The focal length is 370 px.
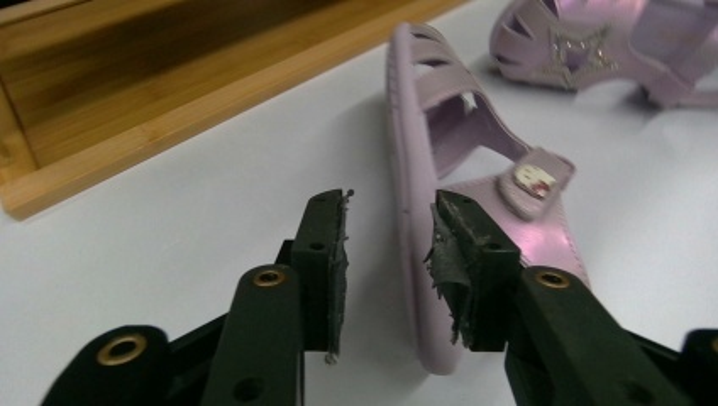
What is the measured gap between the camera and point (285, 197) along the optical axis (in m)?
0.207

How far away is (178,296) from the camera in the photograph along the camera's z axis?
0.568ft

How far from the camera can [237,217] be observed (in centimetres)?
20.0

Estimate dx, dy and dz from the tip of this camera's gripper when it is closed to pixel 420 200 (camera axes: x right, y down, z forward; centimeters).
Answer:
(1.4, -0.9, 2.6)

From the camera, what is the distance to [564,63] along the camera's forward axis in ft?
0.766

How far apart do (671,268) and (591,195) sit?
0.052m

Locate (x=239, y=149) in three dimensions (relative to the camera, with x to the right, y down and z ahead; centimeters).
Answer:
(-7.4, -3.3, 22.7)

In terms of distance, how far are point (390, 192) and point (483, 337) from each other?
0.136 meters

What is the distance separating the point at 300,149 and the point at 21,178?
155 mm

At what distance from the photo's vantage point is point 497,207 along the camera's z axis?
0.164 metres

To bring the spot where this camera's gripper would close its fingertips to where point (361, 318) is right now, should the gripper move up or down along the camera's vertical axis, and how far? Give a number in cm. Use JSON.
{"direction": "down", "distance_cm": 4.6}

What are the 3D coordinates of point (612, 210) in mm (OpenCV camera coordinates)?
(142, 4, 205)

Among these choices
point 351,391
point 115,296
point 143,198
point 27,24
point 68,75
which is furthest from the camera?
point 27,24

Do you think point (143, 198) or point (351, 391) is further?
point (143, 198)

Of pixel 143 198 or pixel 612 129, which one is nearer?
pixel 143 198

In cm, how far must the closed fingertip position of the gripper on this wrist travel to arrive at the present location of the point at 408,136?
6.2

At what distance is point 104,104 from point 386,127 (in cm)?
18.9

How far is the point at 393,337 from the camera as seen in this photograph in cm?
16.4

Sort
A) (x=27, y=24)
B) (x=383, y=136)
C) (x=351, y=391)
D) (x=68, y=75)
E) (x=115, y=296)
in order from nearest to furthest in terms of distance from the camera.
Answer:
1. (x=351, y=391)
2. (x=115, y=296)
3. (x=383, y=136)
4. (x=68, y=75)
5. (x=27, y=24)

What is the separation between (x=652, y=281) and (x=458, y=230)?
156 mm

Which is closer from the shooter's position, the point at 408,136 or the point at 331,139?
the point at 408,136

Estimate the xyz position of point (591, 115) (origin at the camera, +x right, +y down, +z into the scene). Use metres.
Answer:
(0.159, -0.060, 0.250)

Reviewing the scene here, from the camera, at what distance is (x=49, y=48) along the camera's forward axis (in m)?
0.279

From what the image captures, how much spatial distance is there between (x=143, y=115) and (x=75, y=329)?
136mm

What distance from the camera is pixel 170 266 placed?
0.182 metres

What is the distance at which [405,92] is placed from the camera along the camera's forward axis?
17.3 centimetres

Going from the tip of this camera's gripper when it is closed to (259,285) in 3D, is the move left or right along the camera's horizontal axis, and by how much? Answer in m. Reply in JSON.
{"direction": "left", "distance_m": 0.028}
